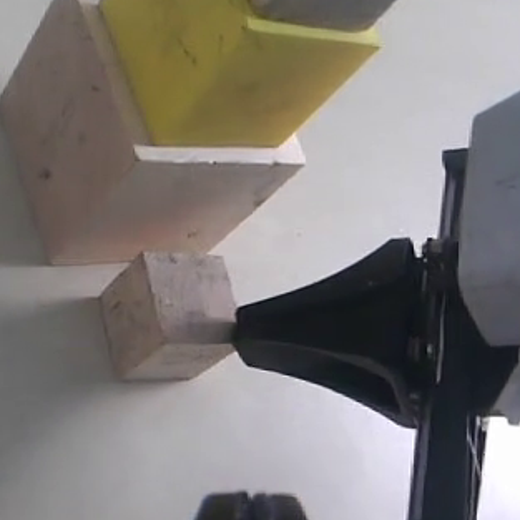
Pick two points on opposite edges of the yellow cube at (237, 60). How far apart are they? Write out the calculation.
True span ≈ 8.3 cm
Edges: (122, 60), (364, 60)
Span in pixels = 364 - 122 = 242 px
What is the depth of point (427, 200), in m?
0.507
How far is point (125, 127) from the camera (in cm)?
27.7
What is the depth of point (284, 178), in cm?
32.8
